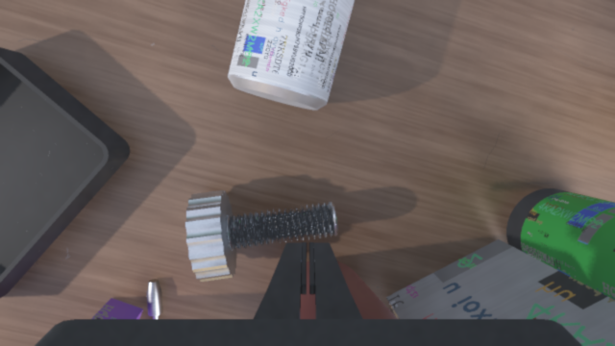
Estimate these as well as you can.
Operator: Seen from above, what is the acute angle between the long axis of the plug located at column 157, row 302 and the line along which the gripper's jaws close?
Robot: 89°
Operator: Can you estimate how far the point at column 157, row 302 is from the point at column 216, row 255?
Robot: 7.3 centimetres
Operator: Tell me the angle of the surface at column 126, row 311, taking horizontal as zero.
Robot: 90°
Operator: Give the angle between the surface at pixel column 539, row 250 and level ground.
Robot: 90°
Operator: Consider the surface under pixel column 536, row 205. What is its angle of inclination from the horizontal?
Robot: 89°
